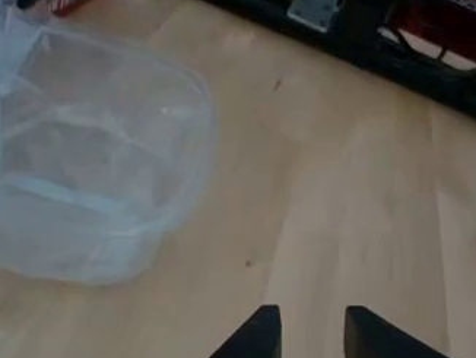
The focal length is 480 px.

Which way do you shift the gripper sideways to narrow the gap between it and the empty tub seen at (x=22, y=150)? left
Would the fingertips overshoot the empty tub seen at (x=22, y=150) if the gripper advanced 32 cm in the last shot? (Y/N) Y
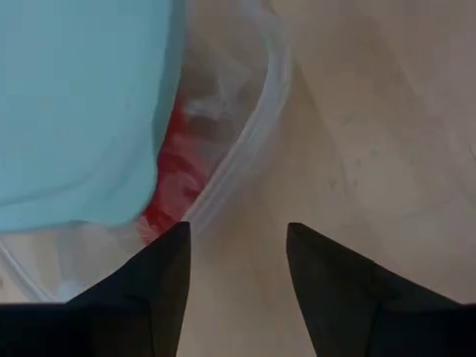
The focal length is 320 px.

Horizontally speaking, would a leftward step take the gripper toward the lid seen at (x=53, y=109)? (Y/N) Y
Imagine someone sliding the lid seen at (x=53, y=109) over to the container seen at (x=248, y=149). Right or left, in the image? right
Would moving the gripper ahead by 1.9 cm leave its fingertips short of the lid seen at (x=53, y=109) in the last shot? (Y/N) Y
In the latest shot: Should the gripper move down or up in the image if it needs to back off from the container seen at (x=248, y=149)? down
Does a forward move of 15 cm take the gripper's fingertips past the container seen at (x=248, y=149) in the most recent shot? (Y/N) Y
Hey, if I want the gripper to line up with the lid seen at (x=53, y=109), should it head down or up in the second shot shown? up
